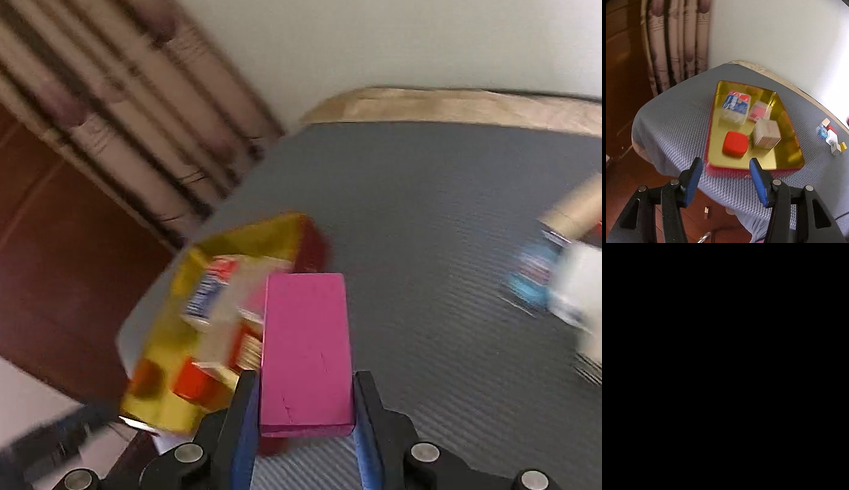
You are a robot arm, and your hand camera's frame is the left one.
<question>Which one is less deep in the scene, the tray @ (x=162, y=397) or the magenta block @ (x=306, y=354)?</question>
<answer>The magenta block is closest.</answer>
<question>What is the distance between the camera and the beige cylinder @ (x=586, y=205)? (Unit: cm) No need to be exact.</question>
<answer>The depth is 23 cm.</answer>
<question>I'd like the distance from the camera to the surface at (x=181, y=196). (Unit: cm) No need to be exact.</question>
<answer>I'd estimate 87 cm.</answer>
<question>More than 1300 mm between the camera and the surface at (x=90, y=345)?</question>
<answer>No.</answer>
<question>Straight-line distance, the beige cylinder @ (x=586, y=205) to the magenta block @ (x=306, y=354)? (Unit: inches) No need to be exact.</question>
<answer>10 in</answer>
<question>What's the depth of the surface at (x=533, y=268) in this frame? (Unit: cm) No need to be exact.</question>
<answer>The surface at (x=533, y=268) sits about 23 cm away.</answer>
